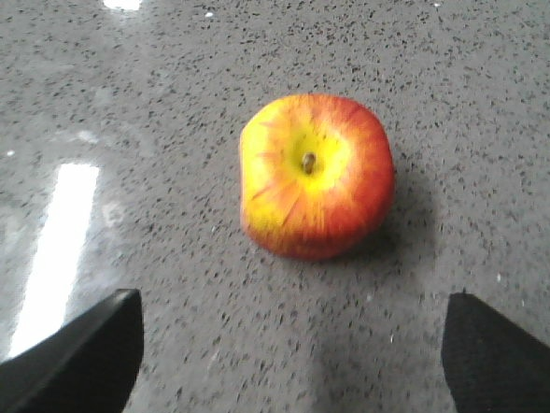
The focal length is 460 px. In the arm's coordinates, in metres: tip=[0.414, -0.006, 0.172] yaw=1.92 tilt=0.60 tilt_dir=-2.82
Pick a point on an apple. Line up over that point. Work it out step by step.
Apple: pixel (318, 168)
Spot straight below the gripper: (290, 319)
Gap right in the picture ≈ 0.009 m
Gap up in the picture ≈ 0.060 m
Picture right, in the arm's axes = (cos(yaw), sin(yaw)) = (cos(1.92), sin(1.92)) = (-0.342, 0.940)
Picture up, in the arm's axes = (-sin(yaw), cos(yaw)) = (-0.940, -0.342)
Move = gap right × picture right + gap up × picture up = 0.009 × (-0.342, 0.940) + 0.060 × (-0.940, -0.342) = (-0.059, -0.012) m
Goal = tip + move = (0.414, -0.006) + (-0.059, -0.012) = (0.355, -0.018) m
Distance to move = √((-0.059)² + (-0.012)²) = 0.060 m
Lined up already (within 0.02 m)? 0.060 ≥ 0.02, so no
